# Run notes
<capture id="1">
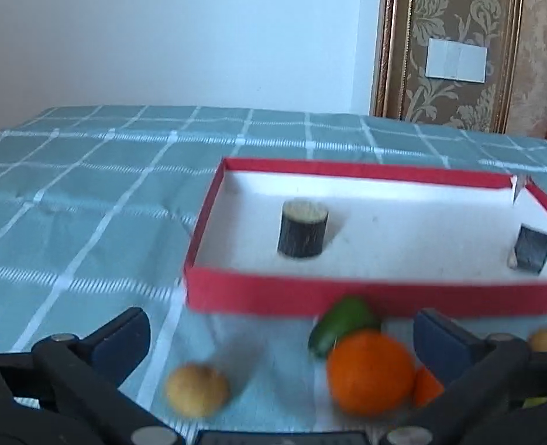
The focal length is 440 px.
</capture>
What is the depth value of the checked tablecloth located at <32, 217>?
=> approx. 35.6 centimetres
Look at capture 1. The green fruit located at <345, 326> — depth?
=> approx. 22.7 centimetres
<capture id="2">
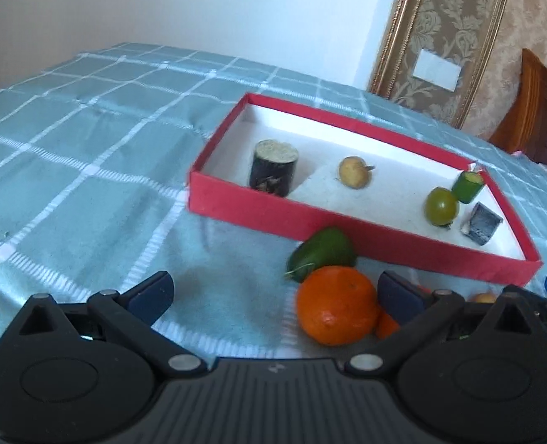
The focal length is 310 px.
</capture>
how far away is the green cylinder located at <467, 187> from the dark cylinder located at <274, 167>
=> approx. 23.7 centimetres
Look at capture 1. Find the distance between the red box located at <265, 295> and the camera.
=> approx. 25.5 centimetres
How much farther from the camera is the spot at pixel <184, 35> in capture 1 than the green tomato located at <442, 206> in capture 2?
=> 58.9 centimetres
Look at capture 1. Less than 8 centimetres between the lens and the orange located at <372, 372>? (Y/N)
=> N
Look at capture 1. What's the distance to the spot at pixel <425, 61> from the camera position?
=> approx. 88.5 centimetres
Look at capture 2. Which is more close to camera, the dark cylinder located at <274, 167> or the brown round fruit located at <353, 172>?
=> the dark cylinder
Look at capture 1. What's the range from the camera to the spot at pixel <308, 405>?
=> approx. 20.6 centimetres
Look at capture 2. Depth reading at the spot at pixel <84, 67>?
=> approx. 40.4 centimetres
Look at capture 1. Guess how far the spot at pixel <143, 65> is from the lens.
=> approx. 85.4 centimetres
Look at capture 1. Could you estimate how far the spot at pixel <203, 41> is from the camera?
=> approx. 85.7 centimetres
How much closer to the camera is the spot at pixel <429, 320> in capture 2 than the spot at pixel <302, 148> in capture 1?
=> 46.8 centimetres
